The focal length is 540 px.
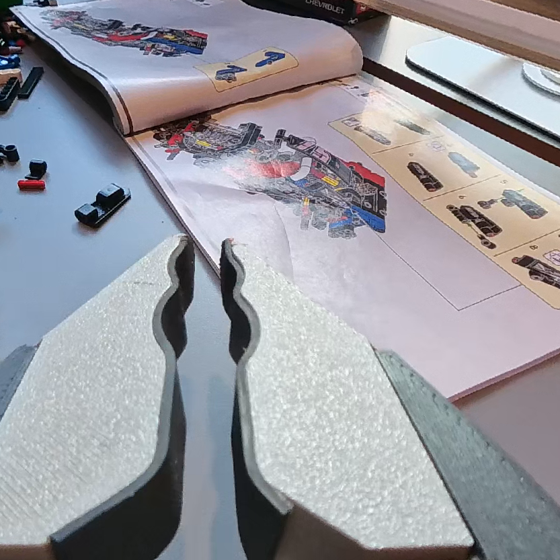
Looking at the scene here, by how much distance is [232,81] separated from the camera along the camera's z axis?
36.6 centimetres

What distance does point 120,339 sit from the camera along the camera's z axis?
0.09 m

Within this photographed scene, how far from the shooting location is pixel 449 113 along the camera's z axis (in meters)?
0.40

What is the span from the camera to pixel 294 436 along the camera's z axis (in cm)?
7.9

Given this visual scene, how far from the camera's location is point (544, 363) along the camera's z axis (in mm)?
240

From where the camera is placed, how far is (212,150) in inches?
13.09

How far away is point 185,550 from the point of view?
0.17 m

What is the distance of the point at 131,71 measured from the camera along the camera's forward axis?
358 millimetres

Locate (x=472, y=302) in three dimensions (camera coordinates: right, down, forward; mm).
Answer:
(84, 11, 259)

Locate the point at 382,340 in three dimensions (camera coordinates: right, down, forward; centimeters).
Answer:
(4.1, 2.6, 23.8)

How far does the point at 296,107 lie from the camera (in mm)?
380
